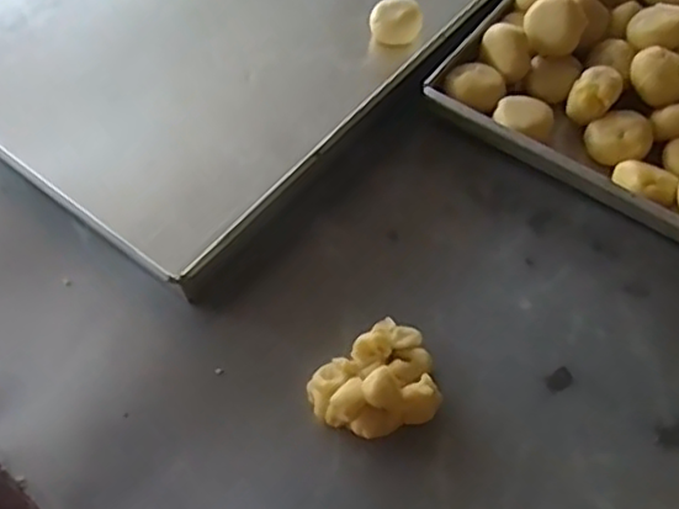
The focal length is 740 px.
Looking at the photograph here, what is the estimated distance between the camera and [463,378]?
42.3 cm

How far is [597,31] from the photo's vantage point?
53.4cm

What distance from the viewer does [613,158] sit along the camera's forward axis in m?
0.494

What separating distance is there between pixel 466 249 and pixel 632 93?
16.7 cm

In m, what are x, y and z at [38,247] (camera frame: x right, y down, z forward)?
(-0.196, -0.005, 0.484)

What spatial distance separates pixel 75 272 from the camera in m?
0.472

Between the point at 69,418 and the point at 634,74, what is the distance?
0.421 m

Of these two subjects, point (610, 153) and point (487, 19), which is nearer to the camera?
point (610, 153)

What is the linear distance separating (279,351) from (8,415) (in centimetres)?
15.6

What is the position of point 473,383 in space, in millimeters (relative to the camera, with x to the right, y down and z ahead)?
(78, 75, 422)

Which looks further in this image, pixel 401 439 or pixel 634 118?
pixel 634 118

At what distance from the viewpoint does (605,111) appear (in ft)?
1.637

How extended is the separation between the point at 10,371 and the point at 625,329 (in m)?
0.366

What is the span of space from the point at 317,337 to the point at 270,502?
100 millimetres

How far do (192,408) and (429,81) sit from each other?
0.900 ft

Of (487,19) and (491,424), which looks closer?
(491,424)

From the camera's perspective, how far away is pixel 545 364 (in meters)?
0.428

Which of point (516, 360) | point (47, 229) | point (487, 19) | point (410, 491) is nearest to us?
point (410, 491)

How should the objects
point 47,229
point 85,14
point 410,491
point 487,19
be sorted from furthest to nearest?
point 85,14, point 487,19, point 47,229, point 410,491

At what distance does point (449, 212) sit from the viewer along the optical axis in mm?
486

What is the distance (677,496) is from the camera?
0.385 metres

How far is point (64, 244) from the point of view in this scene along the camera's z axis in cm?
48.4

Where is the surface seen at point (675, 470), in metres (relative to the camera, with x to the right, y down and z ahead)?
(0.183, 0.117, 0.393)
